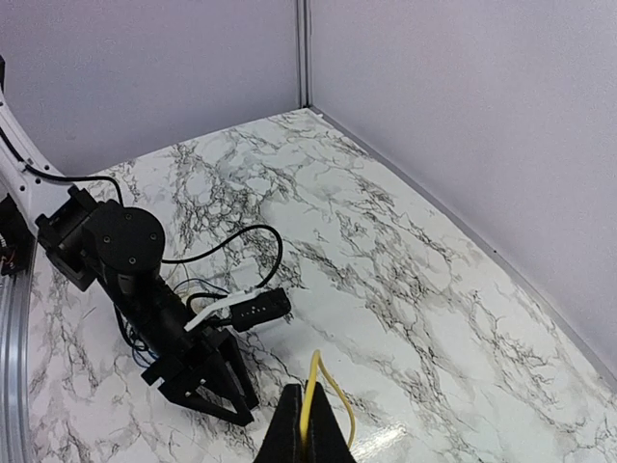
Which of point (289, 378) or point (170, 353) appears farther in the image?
point (289, 378)

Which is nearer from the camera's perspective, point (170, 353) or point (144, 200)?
point (170, 353)

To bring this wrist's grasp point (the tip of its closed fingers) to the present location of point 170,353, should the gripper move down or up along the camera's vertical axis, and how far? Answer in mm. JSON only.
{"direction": "down", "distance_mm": 54}

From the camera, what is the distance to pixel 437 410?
307 millimetres

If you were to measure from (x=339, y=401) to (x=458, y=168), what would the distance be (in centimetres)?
40.5

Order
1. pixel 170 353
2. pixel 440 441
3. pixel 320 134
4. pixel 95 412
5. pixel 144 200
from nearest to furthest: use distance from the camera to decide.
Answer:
pixel 170 353, pixel 440 441, pixel 95 412, pixel 144 200, pixel 320 134

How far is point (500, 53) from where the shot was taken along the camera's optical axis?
0.350 meters

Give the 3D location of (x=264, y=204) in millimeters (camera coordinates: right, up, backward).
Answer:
(-61, 42, -567)

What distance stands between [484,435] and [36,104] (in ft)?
3.270

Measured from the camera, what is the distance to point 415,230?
512mm

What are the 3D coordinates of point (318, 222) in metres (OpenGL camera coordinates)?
(0.029, 0.010, -0.530)

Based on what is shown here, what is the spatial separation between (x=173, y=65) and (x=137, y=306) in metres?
0.630

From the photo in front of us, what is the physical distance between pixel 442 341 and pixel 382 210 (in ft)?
0.811

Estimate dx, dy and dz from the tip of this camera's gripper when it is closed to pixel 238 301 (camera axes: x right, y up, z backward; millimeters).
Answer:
(-56, -12, -191)

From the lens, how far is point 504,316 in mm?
384

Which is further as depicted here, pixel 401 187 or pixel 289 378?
pixel 401 187

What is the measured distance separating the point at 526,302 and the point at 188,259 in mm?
506

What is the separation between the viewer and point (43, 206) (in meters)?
0.255

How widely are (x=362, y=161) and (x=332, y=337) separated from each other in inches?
15.34

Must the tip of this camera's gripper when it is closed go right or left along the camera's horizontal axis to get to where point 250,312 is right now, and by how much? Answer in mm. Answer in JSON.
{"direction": "left", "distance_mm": 45}

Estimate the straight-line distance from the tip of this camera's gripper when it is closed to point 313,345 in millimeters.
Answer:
296

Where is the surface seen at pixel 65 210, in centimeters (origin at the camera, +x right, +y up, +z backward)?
(-23.2, 1.8, -27.1)

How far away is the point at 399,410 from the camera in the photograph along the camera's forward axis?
31.3 centimetres

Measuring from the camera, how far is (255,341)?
38.2 cm

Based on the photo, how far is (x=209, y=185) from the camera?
2.010 ft

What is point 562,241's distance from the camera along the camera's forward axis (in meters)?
0.359

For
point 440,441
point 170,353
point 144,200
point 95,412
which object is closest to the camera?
point 170,353
